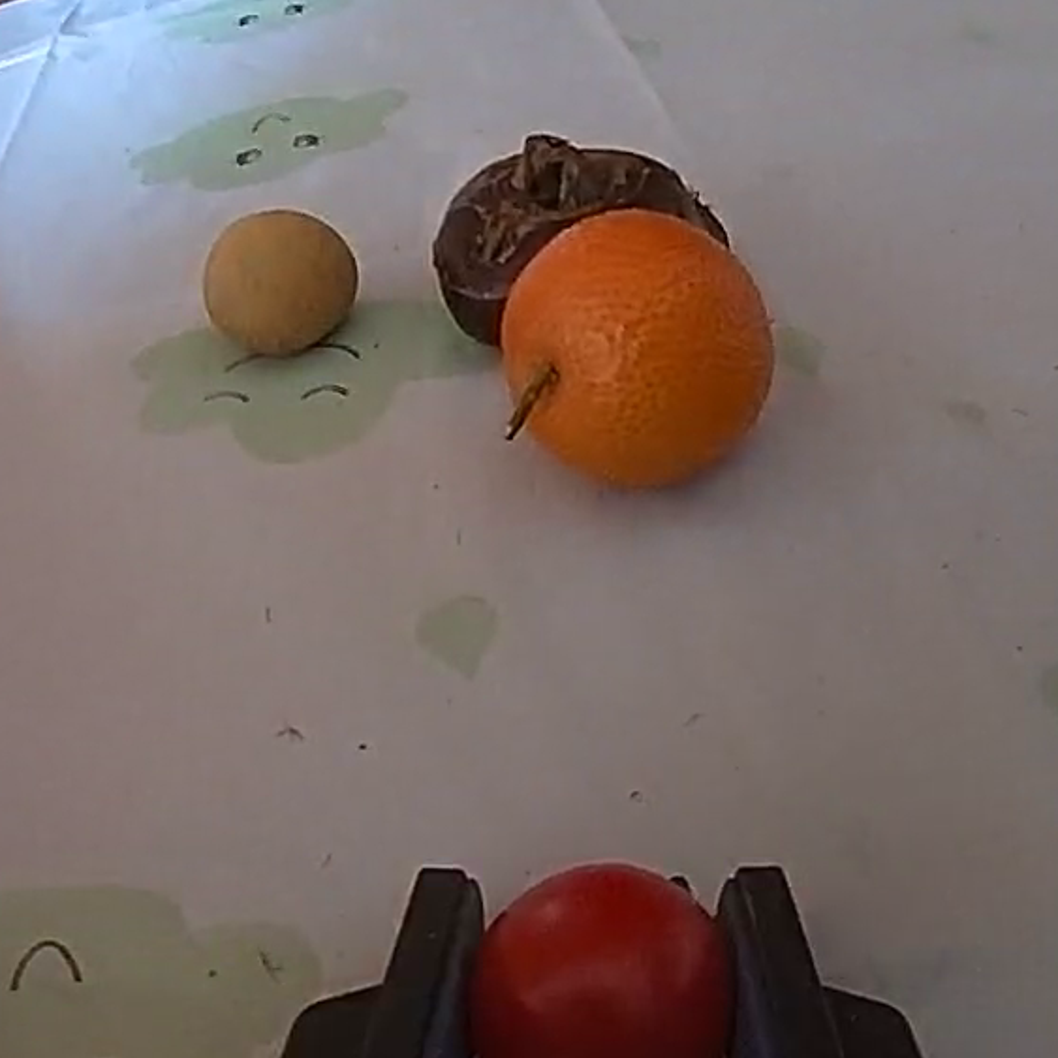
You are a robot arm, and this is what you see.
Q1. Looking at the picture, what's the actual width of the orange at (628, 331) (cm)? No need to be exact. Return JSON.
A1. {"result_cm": 4}

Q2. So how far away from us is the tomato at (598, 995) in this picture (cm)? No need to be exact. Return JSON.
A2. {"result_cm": 10}

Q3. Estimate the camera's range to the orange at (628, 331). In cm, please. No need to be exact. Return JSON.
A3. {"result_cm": 15}

